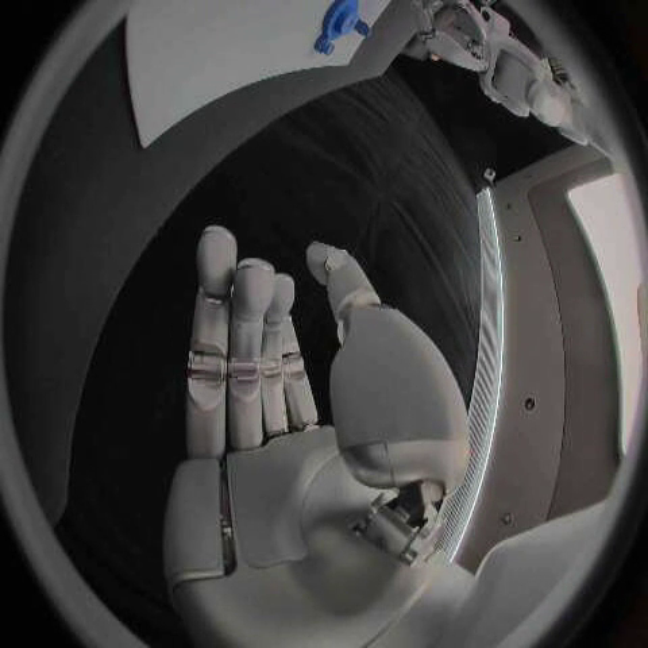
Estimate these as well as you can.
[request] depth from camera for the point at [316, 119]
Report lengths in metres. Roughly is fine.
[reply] The depth is 0.74m.
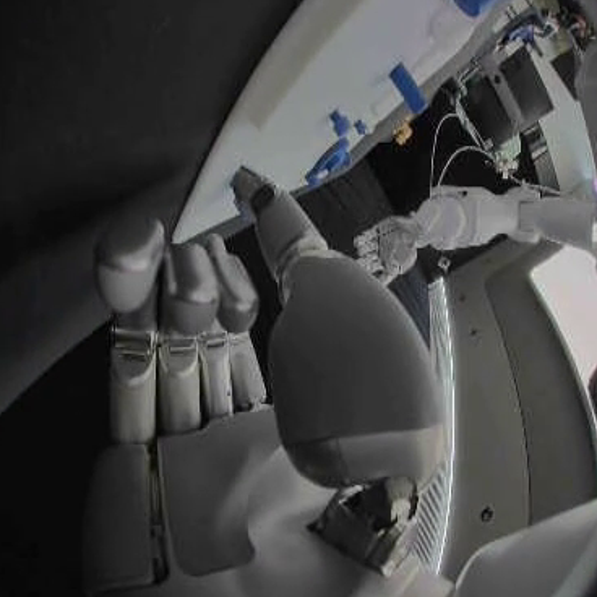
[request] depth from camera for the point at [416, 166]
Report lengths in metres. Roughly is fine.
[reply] The depth is 2.43m.
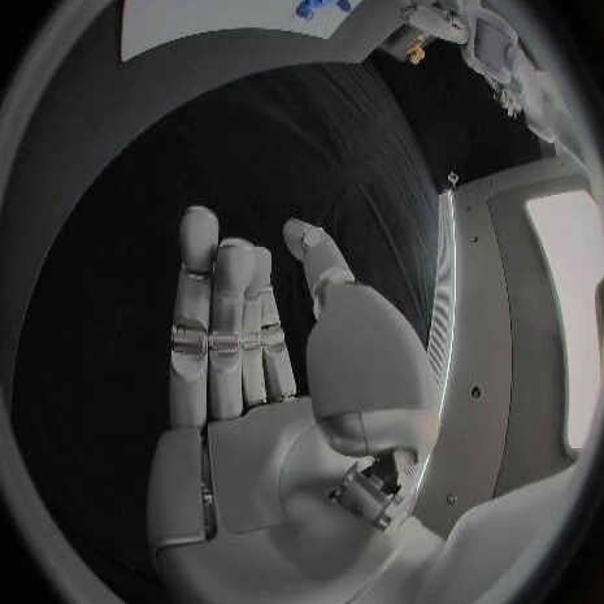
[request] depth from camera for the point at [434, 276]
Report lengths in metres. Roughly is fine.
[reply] The depth is 1.65m.
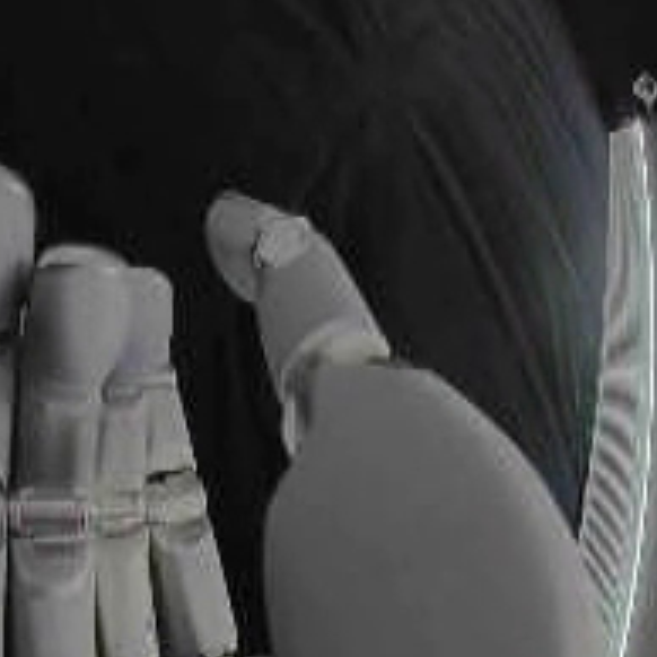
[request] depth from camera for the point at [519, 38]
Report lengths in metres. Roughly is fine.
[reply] The depth is 1.77m.
